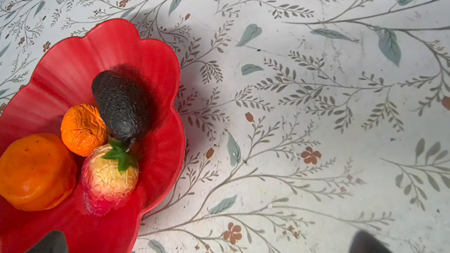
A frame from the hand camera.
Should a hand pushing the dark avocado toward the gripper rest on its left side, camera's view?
yes
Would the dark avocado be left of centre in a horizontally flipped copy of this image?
no
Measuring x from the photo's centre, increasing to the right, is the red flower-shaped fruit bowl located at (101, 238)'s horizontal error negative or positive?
negative
